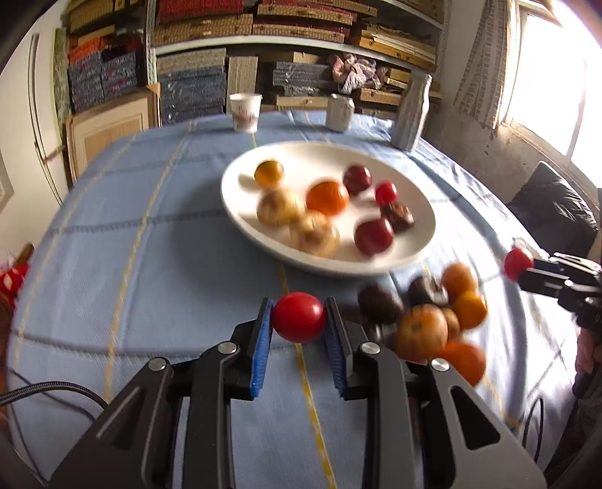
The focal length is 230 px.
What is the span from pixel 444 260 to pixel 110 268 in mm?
381

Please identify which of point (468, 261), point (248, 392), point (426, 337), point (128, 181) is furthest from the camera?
point (128, 181)

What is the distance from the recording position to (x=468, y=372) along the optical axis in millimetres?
108

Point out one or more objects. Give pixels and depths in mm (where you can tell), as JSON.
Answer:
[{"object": "white oval bowl", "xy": [241, 211]}, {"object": "red fruit", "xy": [298, 317], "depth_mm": 107}, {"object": "tablecloth", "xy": [158, 233], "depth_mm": 228}]

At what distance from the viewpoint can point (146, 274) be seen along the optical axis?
7.49 inches

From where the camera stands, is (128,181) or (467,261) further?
(128,181)

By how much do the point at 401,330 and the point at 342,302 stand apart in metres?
0.057

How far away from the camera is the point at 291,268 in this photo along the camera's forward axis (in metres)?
0.215

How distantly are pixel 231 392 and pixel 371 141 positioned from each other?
0.570 metres

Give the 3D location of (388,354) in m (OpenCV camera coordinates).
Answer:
(0.033, 0.039, 0.073)

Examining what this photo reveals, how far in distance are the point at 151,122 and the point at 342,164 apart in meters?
1.168

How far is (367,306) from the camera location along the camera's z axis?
0.163 m

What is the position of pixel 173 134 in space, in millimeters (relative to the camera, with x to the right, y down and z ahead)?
(-299, -273, 452)

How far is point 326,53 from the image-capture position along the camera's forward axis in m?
1.076

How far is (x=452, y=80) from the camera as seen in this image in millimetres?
1041

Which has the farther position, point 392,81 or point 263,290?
point 392,81

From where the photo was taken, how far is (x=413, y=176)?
39.1 centimetres

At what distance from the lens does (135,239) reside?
0.716 ft
